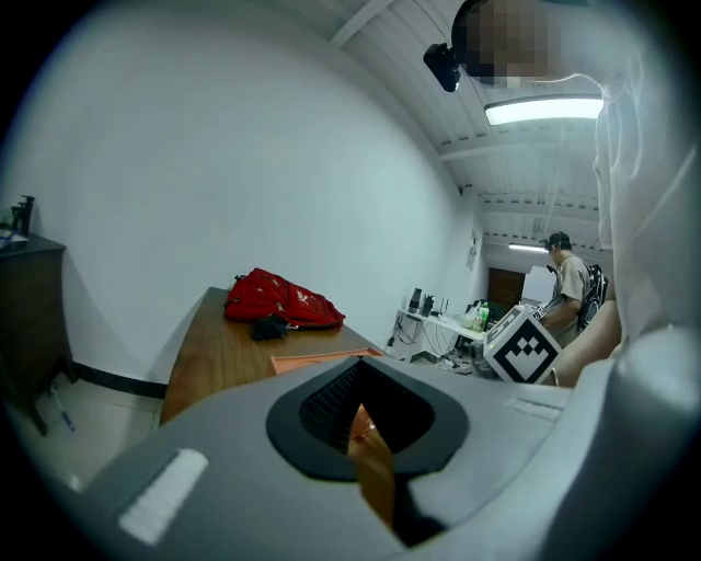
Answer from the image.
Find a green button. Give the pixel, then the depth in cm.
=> can't see any green button
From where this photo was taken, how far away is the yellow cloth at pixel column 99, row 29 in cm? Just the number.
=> not in view
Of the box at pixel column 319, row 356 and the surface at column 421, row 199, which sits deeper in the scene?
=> surface at column 421, row 199
